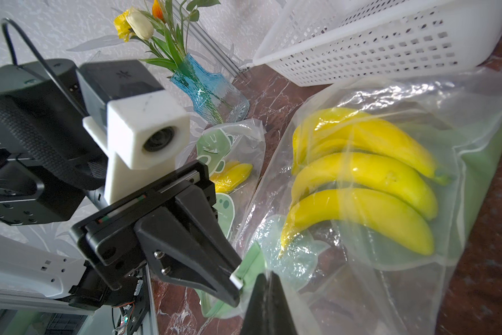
Pulling the banana seen at <373, 171> to centre it in the picture: is the trailing edge its right or left side?

right

Should someone behind the camera, looking the same way, grab the white basket seen at <330, 40> with their right or left hand to avoid reaching across their body?

right

In a 180-degree rotated copy of this photo, is the gripper to the right of the banana seen at <373, 171>?

yes

